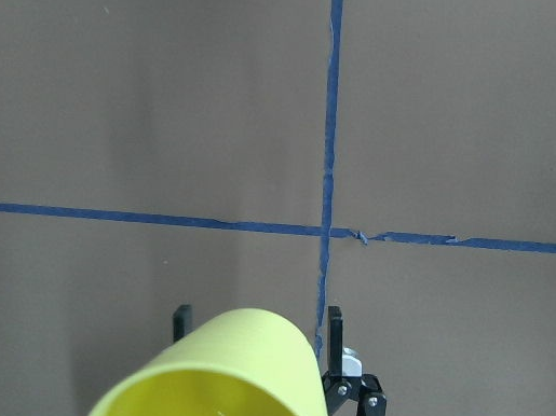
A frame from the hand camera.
| depth at pixel (158, 77) | 48 centimetres |
| distance camera to pixel (236, 128) | 48 centimetres |
| direct distance pixel (269, 279)–pixel (550, 287) | 27 centimetres |
| d(pixel (158, 77), pixel (236, 128)) | 9 centimetres |
| pixel (109, 357) depth from viewpoint | 56 centimetres |
| distance camera to pixel (269, 279) | 52 centimetres |
